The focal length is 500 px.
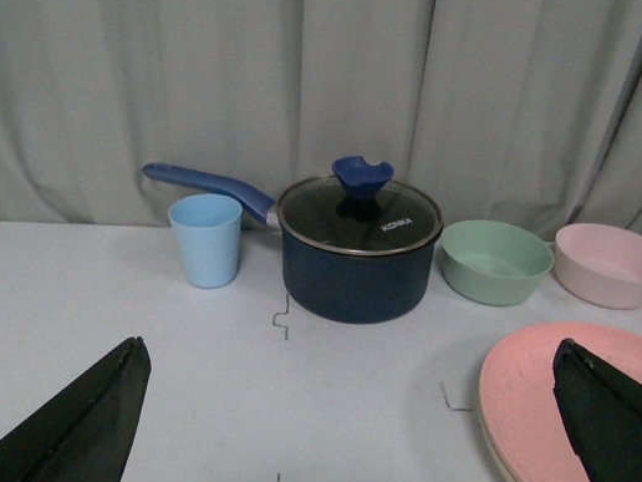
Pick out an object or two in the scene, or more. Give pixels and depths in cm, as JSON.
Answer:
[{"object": "cream-beige plate", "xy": [500, 458], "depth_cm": 35.5}]

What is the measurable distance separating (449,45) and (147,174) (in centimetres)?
35.9

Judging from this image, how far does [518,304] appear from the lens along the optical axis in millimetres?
550

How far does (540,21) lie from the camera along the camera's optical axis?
49.6 centimetres

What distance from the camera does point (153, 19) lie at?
1.607 feet

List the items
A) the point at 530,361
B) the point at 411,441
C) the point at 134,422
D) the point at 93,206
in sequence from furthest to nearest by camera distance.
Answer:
1. the point at 93,206
2. the point at 530,361
3. the point at 411,441
4. the point at 134,422

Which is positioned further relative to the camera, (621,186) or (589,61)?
(621,186)

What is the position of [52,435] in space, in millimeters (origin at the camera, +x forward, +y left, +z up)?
(70, 39, -28)

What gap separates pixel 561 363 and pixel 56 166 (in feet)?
2.048

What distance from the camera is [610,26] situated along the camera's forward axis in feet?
1.629

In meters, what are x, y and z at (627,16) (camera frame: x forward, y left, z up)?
(0.480, -0.290, 0.212)

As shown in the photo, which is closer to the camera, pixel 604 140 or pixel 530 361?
pixel 530 361

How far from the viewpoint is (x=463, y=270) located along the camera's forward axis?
53.4 cm

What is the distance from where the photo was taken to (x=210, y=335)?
48.3 centimetres

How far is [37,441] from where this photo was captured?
0.069m

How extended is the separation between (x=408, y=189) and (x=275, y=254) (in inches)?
7.07

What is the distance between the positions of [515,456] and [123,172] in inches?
19.44

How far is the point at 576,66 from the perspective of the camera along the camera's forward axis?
52.5 centimetres
